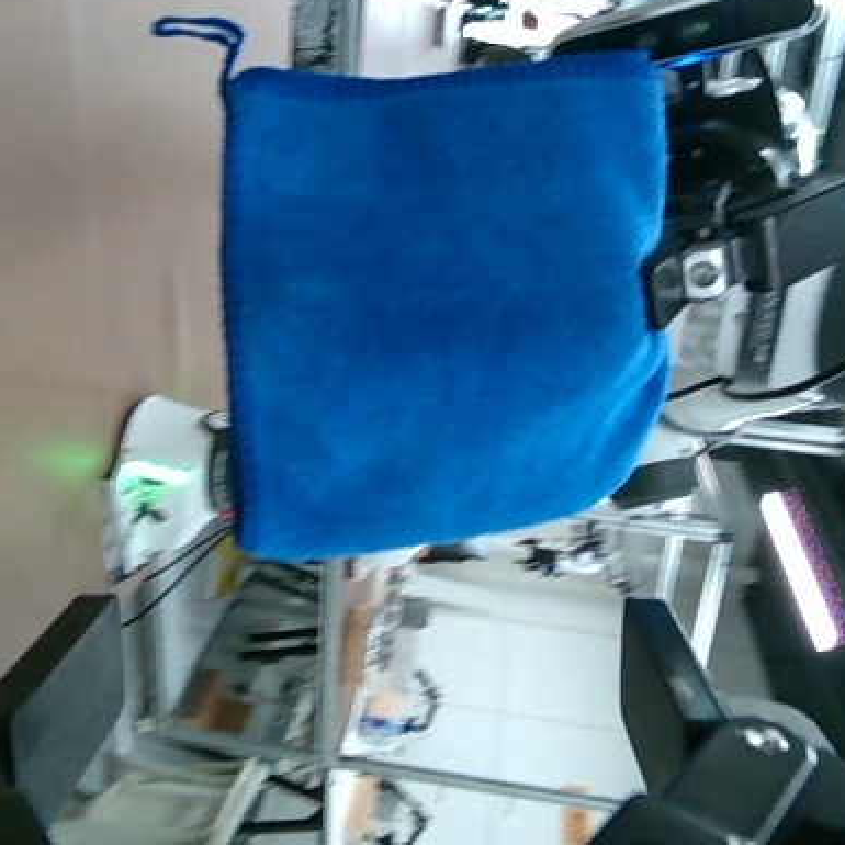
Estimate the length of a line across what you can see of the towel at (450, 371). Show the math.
Actual span ≈ 12.9 cm
Endpoints: (411, 80), (472, 535)
Span in pixels = sqrt((472 - 411)^2 + (535 - 80)^2) = 459 px
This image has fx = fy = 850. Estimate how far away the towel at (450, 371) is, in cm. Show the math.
Depth = focal length * actual span / span in pixels = 850 * 12.9 / 459 = 23.9 cm
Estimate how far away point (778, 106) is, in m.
0.311
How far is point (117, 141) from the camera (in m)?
0.954
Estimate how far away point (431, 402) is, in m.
0.237
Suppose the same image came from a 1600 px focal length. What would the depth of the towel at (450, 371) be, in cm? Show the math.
Depth = focal length * actual span / span in pixels = 1600 * 12.9 / 459 = 45.0 cm
